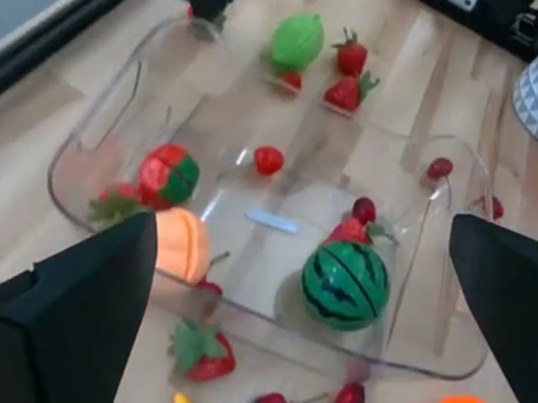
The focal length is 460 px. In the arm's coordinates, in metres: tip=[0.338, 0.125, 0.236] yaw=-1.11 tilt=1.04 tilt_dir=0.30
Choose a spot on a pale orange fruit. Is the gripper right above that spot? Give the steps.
Pale orange fruit: at (180, 245)
Spot straight below the gripper: below the picture
Offset right in the picture ≈ -0.017 m
Offset up in the picture ≈ 0.082 m
Picture right, in the arm's axes = (cos(yaw), sin(yaw)) = (cos(-1.11), sin(-1.11)) = (0.445, -0.896)
Picture up, in the arm's axes = (-sin(yaw), cos(yaw)) = (0.896, 0.445)
Move = offset right * picture right + offset up * picture up = -0.017 * (0.445, -0.896) + 0.082 * (0.896, 0.445) = (0.066, 0.052) m
Target = tip + move = (0.338, 0.125) + (0.066, 0.052) = (0.404, 0.177) m
Length of the move = sqrt(0.066^2 + 0.052^2) = 0.084 m
Lined up (within 0.02 m)? 0.084 >= 0.02, so no
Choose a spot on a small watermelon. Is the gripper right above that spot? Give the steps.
Small watermelon: at (347, 286)
Spot straight below the gripper: below the picture
Offset right in the picture ≈ 0.091 m
Offset up in the picture ≈ 0.063 m
Picture right, in the arm's axes = (cos(yaw), sin(yaw)) = (cos(-1.11), sin(-1.11)) = (0.445, -0.896)
Picture up, in the arm's axes = (-sin(yaw), cos(yaw)) = (0.896, 0.445)
Move = offset right * picture right + offset up * picture up = 0.091 * (0.445, -0.896) + 0.063 * (0.896, 0.445) = (0.097, -0.054) m
Target = tip + move = (0.338, 0.125) + (0.097, -0.054) = (0.435, 0.071) m
Length of the move = sqrt(0.097^2 + (-0.054)^2) = 0.111 m
Lined up (within 0.02 m)? 0.111 >= 0.02, so no
